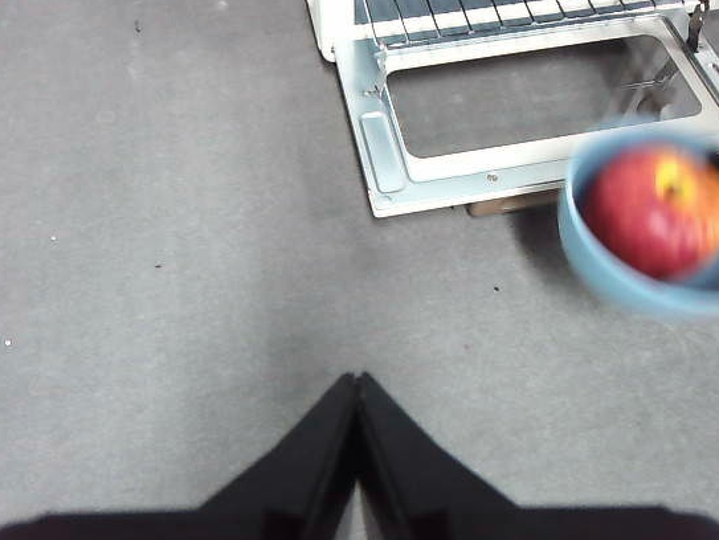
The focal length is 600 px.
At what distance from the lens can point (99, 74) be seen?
50.1 centimetres

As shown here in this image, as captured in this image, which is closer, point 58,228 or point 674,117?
point 58,228

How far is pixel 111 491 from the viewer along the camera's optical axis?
352 millimetres

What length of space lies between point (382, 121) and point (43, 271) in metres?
0.258

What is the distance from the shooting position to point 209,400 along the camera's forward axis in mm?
377

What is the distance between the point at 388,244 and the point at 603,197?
0.482 feet

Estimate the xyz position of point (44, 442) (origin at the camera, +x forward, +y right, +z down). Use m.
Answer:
(0.364, -0.190, 0.104)

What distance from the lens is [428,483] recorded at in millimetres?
84

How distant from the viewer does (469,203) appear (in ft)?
1.326

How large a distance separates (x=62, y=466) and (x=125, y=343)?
8.1cm

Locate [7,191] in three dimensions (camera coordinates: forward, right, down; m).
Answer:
(0.446, -0.261, -0.058)

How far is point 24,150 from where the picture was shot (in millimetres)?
464

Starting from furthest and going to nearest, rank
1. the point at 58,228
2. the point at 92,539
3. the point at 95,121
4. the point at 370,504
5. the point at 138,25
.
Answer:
the point at 138,25
the point at 95,121
the point at 58,228
the point at 370,504
the point at 92,539

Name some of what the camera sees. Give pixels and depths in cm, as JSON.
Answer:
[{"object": "apple", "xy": [658, 211], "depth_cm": 32.9}, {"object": "open door", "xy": [378, 151], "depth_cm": 41.4}, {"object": "bowl", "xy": [611, 277], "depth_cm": 33.0}]

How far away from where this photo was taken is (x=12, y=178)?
452mm

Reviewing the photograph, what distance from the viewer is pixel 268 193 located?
0.450 m

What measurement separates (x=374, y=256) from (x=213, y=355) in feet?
0.423

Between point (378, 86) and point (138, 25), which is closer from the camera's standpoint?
point (378, 86)
